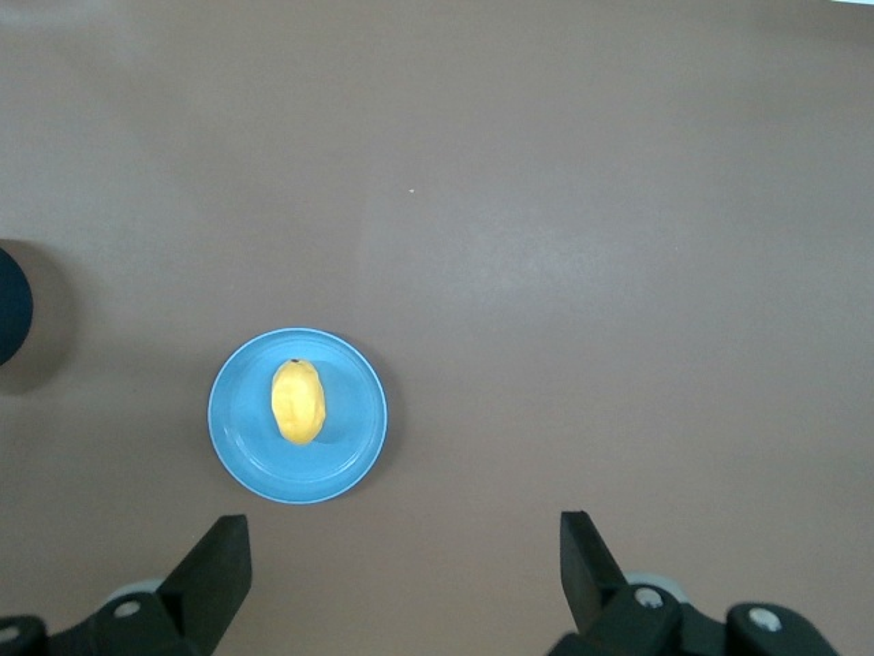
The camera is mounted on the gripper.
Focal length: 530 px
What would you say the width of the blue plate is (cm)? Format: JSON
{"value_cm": 19.8}
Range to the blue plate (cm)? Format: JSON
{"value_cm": 60.2}
